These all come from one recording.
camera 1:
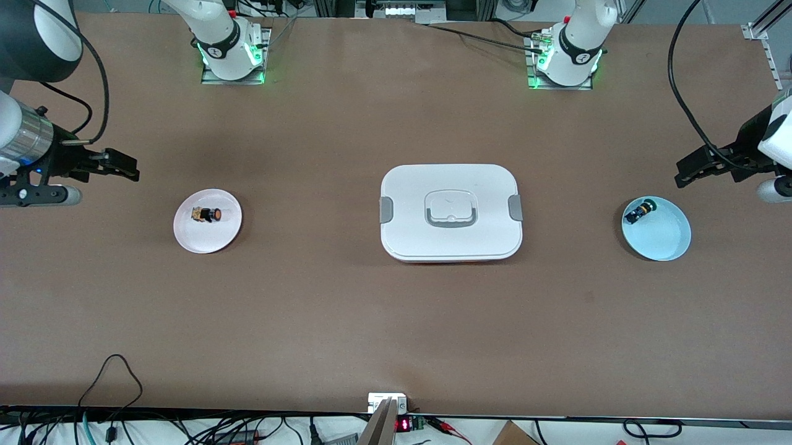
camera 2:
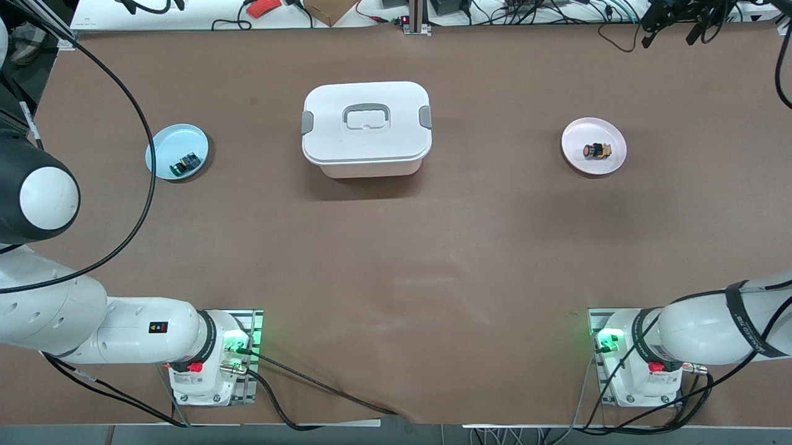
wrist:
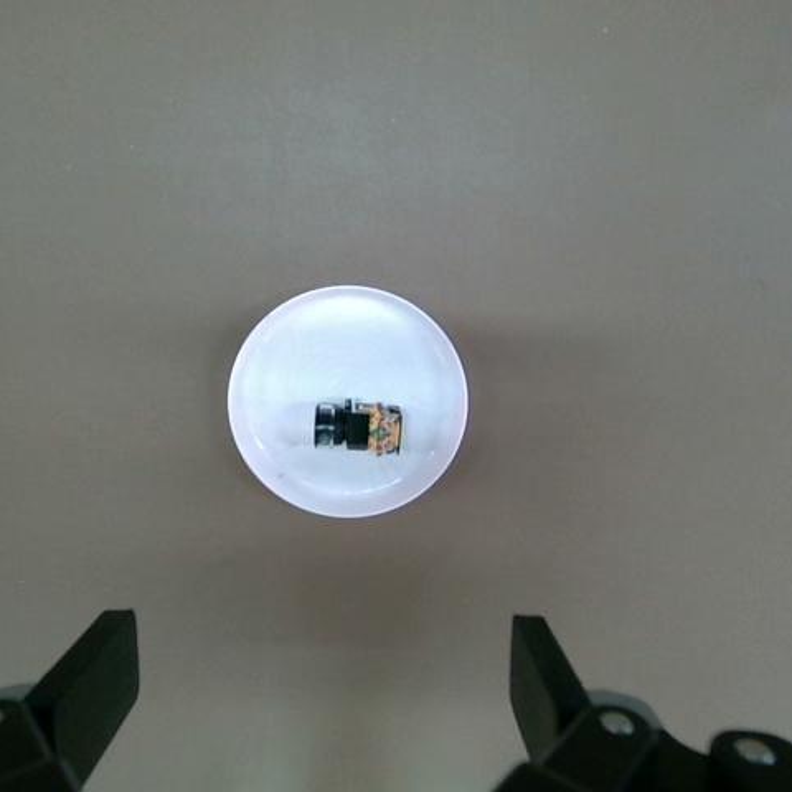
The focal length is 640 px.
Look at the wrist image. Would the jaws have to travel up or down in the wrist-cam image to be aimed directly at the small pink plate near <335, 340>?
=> Up
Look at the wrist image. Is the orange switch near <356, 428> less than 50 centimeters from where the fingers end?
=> Yes
